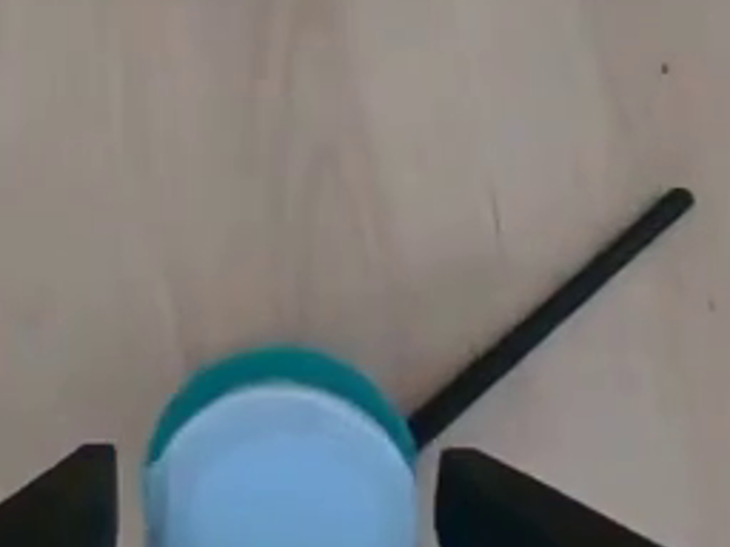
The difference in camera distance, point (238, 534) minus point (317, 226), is -10.2 centimetres.
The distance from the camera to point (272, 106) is 18.9 centimetres.
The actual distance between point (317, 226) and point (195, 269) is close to 2.6 centimetres.
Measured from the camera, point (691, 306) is 19.4 centimetres away.
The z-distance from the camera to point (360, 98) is 19.0 centimetres.
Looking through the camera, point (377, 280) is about 18.9 centimetres away.
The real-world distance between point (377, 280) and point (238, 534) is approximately 10.6 centimetres.
